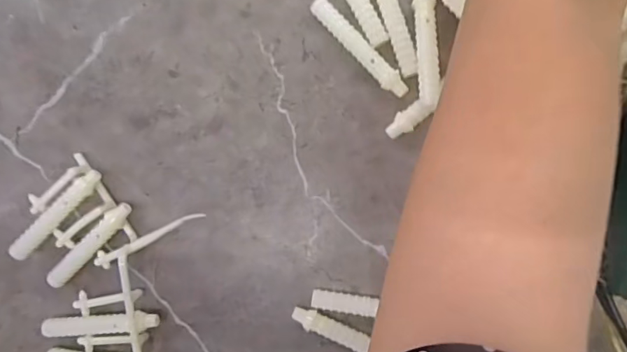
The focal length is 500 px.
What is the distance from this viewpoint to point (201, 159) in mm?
393

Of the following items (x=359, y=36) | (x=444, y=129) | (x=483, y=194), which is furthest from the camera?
(x=359, y=36)

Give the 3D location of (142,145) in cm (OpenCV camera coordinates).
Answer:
(-13.9, -2.4, 39.6)

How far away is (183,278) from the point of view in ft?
1.284

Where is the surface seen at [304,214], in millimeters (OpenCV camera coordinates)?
(-7, 30, 384)

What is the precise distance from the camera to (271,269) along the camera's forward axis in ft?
1.266

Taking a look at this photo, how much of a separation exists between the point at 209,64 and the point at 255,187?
10.4 cm

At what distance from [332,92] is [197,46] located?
0.373 feet

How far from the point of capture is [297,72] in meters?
0.385

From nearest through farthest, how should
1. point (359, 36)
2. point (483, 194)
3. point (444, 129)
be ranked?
point (483, 194)
point (444, 129)
point (359, 36)

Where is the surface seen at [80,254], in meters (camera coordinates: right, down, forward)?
(-0.188, 0.063, 0.386)

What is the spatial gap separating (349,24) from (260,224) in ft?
0.542

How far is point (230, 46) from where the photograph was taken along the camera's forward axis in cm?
38.9

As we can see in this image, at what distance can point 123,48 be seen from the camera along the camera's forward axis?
0.397 m

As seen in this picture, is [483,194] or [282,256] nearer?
[483,194]

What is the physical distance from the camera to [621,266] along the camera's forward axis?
0.340m

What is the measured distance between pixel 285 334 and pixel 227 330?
0.046m

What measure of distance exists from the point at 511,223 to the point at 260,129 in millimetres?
242

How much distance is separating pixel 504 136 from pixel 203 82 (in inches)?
10.27

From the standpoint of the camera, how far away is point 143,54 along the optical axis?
0.396m

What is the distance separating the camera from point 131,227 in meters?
0.395

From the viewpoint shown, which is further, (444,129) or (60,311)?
(60,311)
